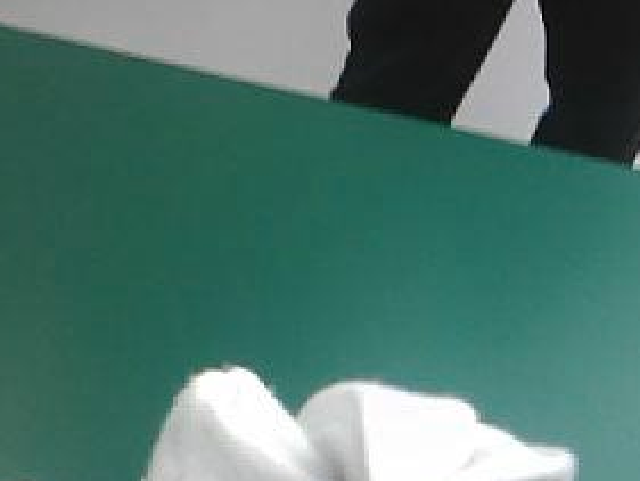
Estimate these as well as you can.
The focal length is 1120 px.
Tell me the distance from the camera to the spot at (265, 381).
Maybe 65.8 cm.
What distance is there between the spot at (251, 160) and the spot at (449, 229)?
Close to 15.2 cm.
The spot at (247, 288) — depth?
Roughly 71.2 cm.
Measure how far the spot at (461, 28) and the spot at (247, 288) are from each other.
Roughly 51.2 cm in a straight line.
